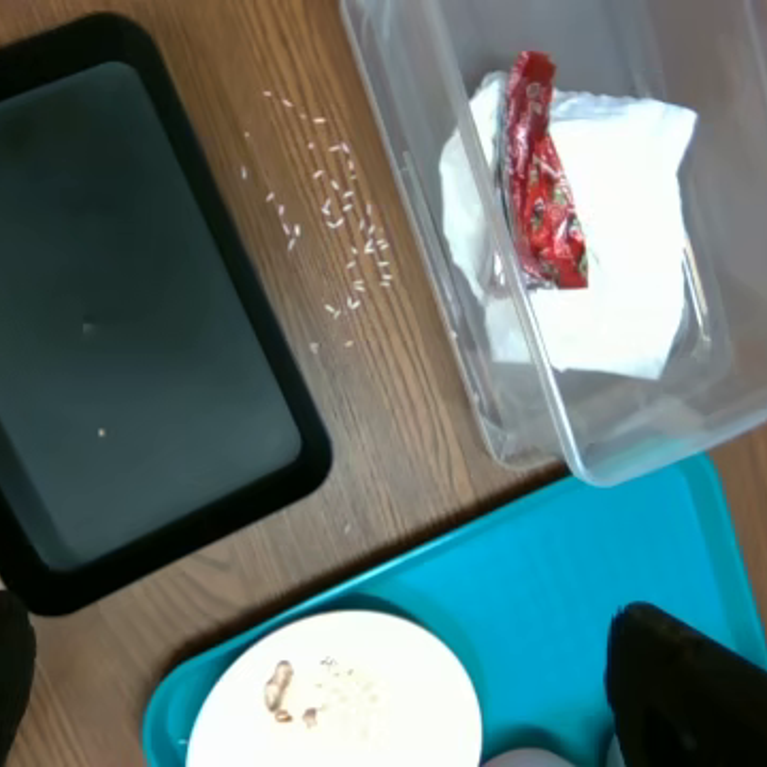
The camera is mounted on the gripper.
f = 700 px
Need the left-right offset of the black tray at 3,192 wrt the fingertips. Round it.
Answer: Left by 7 inches
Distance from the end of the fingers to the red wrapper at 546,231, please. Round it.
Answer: 14 inches
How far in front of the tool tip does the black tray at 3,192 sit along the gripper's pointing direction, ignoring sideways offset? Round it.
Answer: 12 inches
